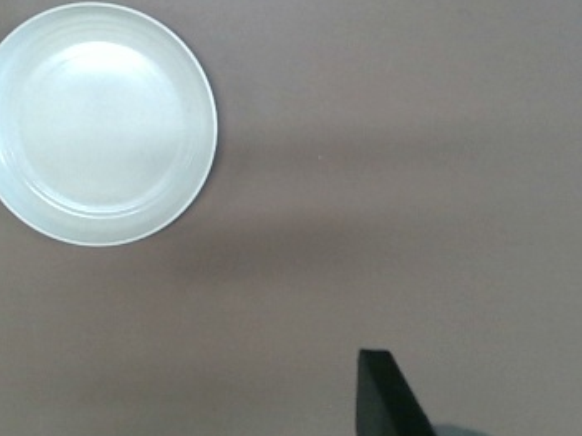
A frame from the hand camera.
Question: Is the beige plate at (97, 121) left or right of the robot hand?
[A] right [B] left
Answer: B

Question: wrist cam: the beige plate above or below the jaws' center line, how far
[A] 22 millimeters down [B] 22 millimeters up
Answer: B

Question: how far forward along the gripper's axis is the beige plate relative to the finger tips
[A] 800 millimeters [B] 378 millimeters
Answer: B

